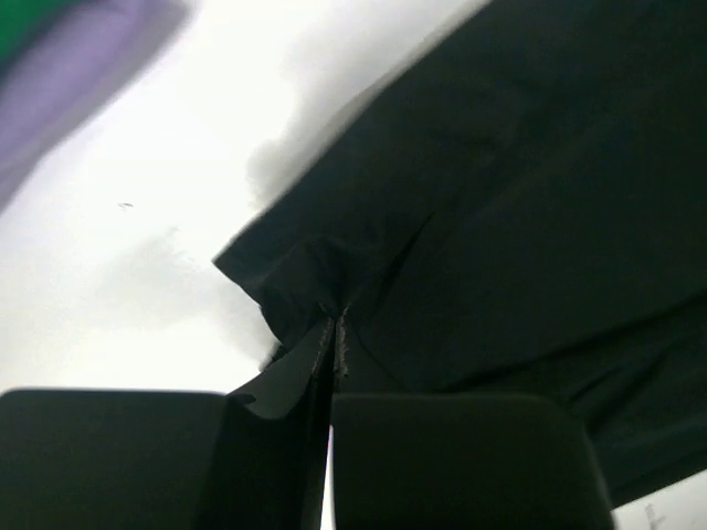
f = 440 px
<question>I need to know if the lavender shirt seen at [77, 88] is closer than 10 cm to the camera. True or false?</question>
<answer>False</answer>
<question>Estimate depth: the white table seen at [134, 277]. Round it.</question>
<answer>20 cm</answer>
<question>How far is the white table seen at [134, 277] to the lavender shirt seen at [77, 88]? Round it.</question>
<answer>8 cm</answer>
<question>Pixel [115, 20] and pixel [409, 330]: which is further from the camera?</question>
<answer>Pixel [409, 330]</answer>
